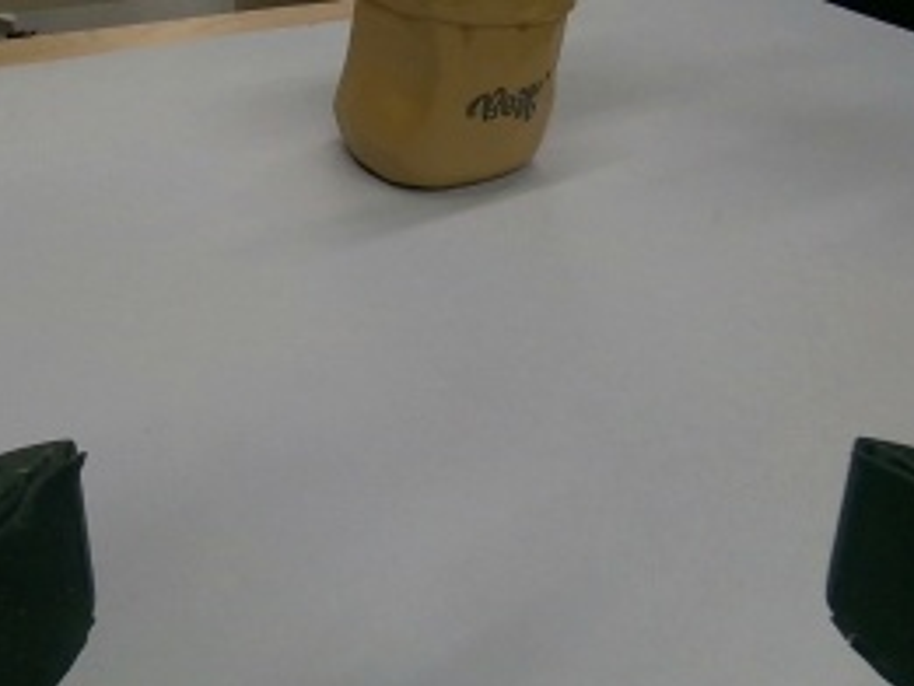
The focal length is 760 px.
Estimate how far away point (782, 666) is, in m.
0.154
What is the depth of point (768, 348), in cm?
23.5
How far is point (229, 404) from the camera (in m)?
0.195
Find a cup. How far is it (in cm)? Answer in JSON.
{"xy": [453, 61], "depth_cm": 25.4}
